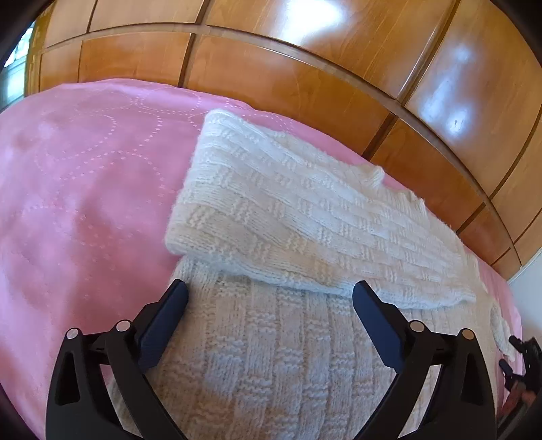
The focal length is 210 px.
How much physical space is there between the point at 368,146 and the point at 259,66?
24.3 centimetres

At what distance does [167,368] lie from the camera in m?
0.071

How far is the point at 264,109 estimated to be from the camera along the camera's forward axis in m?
0.331

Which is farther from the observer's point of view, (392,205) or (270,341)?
(392,205)

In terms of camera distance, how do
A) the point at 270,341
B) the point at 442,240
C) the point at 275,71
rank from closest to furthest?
the point at 270,341, the point at 442,240, the point at 275,71

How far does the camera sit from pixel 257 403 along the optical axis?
7.1cm

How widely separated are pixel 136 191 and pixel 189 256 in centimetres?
7.2

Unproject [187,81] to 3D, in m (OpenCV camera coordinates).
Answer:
(-0.156, -0.275, 0.302)

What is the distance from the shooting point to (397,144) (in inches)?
12.60

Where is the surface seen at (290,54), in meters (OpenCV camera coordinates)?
(0.032, -0.280, 0.253)

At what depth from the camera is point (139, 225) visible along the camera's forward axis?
0.381 ft

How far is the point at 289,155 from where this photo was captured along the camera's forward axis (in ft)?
0.618

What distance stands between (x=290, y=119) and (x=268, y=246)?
275 mm

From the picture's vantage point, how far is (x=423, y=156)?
0.320 meters

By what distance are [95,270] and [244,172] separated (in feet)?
0.391

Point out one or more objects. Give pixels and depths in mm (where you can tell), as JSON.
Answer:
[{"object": "pink bedspread", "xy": [85, 203]}, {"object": "wooden headboard", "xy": [271, 74], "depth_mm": 284}, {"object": "cream knitted sweater", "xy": [271, 356], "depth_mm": 90}]

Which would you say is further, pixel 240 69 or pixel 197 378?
pixel 240 69

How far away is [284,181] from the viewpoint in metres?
0.160
